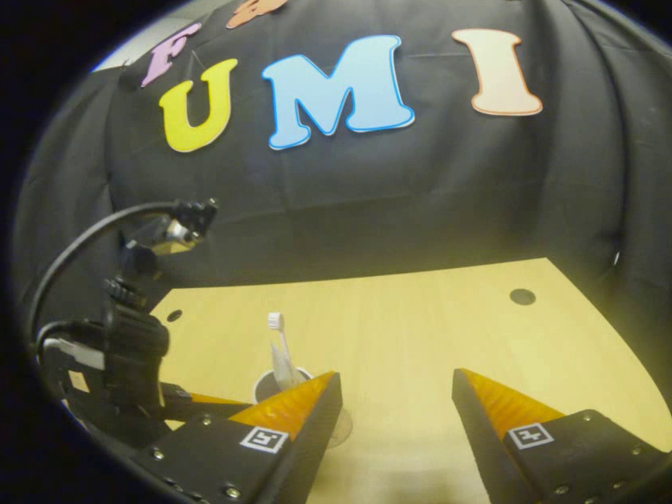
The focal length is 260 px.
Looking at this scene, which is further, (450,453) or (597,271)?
(597,271)

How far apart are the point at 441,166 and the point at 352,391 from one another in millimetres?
518

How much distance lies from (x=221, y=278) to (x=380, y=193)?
1.920 feet

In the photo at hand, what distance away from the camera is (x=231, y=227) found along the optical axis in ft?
2.32

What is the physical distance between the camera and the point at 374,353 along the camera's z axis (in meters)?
0.39

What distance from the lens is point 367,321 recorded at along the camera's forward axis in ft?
1.53

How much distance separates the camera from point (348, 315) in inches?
19.75

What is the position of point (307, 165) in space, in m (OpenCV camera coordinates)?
(-0.075, -0.232, 0.587)

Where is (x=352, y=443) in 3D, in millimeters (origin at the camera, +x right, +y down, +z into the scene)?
(1, 265, 236)

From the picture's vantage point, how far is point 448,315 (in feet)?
1.39

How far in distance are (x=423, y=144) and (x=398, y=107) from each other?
0.11 meters

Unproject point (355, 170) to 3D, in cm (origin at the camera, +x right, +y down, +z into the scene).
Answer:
(3.7, -20.9, 56.0)

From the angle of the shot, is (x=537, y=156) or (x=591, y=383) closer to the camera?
(x=591, y=383)

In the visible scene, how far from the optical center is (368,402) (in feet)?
0.97

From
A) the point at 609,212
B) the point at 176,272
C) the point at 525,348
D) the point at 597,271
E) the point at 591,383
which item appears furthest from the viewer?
the point at 176,272

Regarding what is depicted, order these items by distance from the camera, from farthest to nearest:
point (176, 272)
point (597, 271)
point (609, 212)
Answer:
point (176, 272)
point (597, 271)
point (609, 212)

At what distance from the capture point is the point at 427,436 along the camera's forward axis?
21.9 cm

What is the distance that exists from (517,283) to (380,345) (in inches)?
13.03

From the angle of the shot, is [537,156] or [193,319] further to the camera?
[193,319]

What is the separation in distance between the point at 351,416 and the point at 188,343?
1.413ft

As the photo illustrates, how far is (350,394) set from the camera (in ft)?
1.03

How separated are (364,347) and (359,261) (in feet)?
0.96

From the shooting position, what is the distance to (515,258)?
1.765 ft
